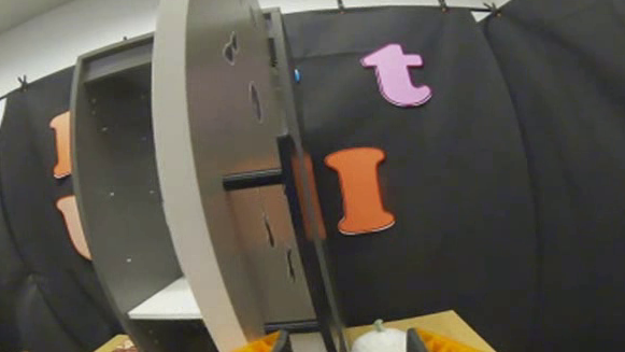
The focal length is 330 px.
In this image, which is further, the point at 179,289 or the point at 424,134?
the point at 424,134

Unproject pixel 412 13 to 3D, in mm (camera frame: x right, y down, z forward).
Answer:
(350, -714, 1024)

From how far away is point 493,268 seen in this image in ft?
3.177

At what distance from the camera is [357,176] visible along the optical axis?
3.242 feet

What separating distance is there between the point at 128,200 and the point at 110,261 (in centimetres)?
17.5

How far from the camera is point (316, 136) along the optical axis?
3.306 ft

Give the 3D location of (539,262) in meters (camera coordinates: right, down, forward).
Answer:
(0.852, 0.336, 0.957)

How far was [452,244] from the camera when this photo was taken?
97.9 centimetres

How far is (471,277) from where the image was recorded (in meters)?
0.972

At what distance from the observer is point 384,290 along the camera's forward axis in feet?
3.219

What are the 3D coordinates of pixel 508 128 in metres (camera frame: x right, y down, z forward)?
(0.672, -0.215, 0.976)

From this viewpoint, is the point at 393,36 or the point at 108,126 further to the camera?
the point at 393,36

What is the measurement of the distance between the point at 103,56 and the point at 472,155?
1093 millimetres

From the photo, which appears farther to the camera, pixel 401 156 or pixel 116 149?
pixel 401 156

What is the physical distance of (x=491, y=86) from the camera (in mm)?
985

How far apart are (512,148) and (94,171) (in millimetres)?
1211

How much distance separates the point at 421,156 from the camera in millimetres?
993

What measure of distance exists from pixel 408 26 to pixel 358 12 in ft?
0.611

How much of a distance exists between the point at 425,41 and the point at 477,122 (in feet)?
1.239

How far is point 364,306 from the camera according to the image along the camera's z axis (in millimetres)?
980

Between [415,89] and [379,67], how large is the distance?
14.6cm
